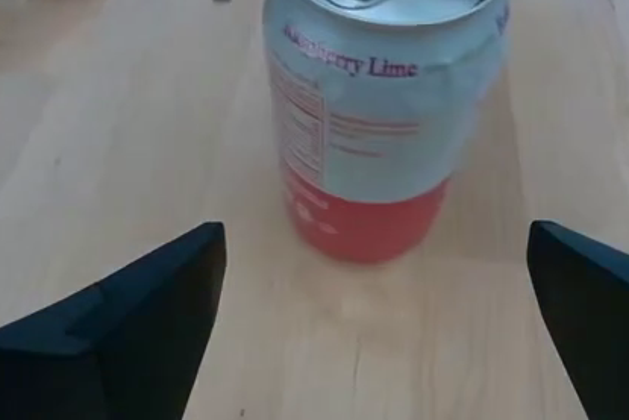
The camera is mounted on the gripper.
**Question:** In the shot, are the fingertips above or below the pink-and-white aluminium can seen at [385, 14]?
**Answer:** below

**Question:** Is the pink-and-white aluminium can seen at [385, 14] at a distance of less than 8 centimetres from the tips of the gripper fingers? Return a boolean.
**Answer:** true

